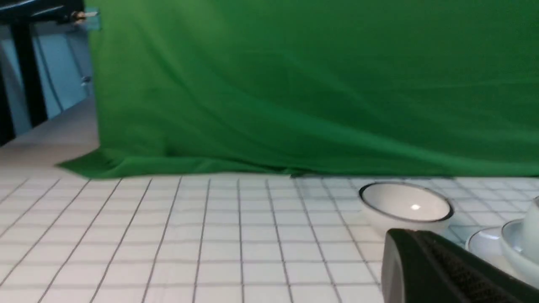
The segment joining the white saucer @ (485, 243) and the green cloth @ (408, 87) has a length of thirty centimetres.
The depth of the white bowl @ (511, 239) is forty-four centimetres.
